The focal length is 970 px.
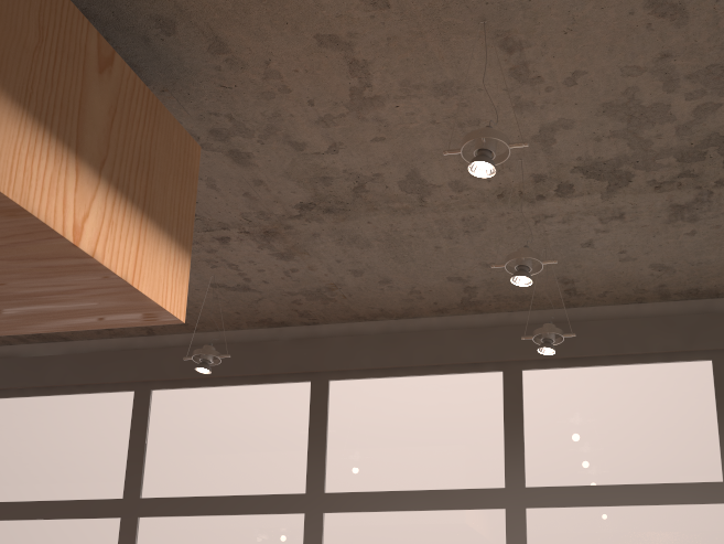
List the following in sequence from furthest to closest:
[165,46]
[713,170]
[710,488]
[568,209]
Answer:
[710,488], [568,209], [713,170], [165,46]

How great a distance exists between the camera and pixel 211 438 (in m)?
5.18

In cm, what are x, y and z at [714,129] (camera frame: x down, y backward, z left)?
(-48, -324, -119)

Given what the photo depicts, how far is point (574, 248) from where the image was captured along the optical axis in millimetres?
4199

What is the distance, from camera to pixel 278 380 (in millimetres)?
5191

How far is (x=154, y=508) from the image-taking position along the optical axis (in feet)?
16.8

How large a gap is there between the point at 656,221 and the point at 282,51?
1791mm

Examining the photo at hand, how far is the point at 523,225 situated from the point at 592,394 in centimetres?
115

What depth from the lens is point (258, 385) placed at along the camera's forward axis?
206 inches

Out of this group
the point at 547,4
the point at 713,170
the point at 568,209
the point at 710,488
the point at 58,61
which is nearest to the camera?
the point at 58,61

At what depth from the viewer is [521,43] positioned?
2.84 m

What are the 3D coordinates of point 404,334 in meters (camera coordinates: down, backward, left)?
(0.33, -5.05, -0.22)

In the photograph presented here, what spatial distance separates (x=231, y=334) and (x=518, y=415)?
1.65 m

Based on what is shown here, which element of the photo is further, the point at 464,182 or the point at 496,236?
the point at 496,236

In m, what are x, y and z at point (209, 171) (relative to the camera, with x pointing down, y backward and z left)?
(-0.37, -3.66, 0.56)

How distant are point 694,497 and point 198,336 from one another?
2.75m

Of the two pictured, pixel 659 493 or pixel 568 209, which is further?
pixel 659 493

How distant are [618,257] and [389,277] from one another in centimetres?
106

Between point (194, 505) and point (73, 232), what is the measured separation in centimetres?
303

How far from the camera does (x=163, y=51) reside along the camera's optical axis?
296 centimetres

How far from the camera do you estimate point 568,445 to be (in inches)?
183

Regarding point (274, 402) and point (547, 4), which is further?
point (274, 402)

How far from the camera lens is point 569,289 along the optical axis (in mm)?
4659
